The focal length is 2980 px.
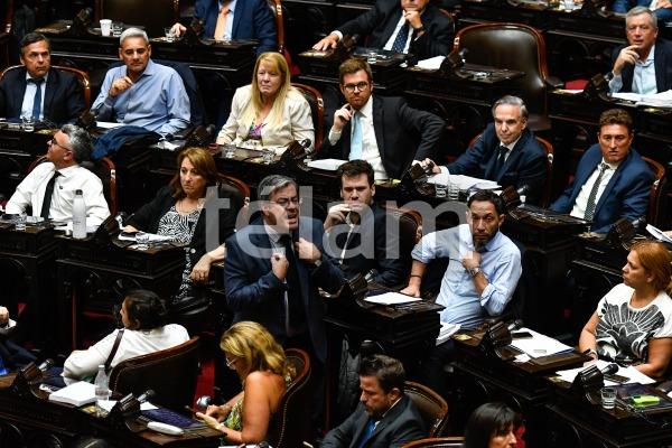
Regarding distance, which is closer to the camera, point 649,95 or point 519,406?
point 519,406

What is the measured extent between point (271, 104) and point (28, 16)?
3.46 metres

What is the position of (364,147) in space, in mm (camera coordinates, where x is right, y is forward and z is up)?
(141, 14719, 379)

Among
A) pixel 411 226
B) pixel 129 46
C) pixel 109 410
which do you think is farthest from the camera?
pixel 129 46

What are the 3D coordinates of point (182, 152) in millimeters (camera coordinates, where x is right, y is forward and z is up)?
(-701, 13570, 324)

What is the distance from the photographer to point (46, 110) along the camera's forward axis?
52.8 feet

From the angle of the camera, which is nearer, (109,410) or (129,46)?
(109,410)

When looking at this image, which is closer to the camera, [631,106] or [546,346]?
[546,346]

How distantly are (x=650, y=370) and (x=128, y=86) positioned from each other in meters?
5.44

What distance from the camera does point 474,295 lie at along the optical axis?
40.3ft

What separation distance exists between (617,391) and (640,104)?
13.2 feet

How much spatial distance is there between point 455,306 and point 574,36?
14.0 feet

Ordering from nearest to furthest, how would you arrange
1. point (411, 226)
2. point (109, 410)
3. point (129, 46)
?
point (109, 410), point (411, 226), point (129, 46)

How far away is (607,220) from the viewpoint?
13141mm

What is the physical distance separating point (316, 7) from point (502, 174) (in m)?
4.57

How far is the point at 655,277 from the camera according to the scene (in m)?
11.2

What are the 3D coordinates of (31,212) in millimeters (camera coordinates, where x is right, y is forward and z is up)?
(-1484, 14555, 57)

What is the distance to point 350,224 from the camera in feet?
42.2

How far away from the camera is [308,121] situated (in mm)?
15187

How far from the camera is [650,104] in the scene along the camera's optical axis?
14.1 meters

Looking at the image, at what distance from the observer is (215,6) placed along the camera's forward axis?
1706 cm

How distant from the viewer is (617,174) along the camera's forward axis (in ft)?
42.9

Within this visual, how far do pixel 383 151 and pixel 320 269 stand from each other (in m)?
2.91
